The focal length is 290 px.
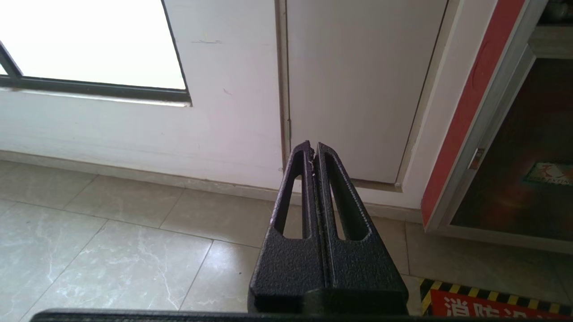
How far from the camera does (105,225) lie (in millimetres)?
1477

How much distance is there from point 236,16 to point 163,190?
1047 mm

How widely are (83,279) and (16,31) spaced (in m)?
1.168

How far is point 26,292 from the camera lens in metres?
1.231

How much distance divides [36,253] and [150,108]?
34.49 inches

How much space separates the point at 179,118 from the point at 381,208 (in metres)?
1.044

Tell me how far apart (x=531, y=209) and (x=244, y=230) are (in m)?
1.152

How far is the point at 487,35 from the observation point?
0.855 meters

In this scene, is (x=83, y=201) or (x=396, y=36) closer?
(x=396, y=36)

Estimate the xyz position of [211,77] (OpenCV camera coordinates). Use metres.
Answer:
(-0.302, -0.348, 1.178)

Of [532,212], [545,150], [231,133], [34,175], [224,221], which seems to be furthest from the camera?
[34,175]

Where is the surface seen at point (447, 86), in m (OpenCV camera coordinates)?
(0.546, -0.264, 0.993)

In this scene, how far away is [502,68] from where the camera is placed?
0.761 m

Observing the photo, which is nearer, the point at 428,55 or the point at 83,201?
the point at 428,55

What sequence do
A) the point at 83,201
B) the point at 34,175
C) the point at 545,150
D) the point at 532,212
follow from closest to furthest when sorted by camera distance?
the point at 545,150
the point at 532,212
the point at 83,201
the point at 34,175

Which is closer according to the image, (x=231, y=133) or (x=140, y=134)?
(x=231, y=133)

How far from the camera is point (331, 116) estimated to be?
121.0 centimetres

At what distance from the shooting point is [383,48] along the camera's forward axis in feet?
3.276

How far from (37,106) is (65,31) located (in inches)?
19.42

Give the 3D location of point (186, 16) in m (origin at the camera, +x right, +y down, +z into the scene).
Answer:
(-0.357, -0.527, 1.041)

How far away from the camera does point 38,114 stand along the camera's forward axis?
1563mm

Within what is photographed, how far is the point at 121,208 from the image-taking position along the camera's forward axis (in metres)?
1.556

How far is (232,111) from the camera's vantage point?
4.146ft
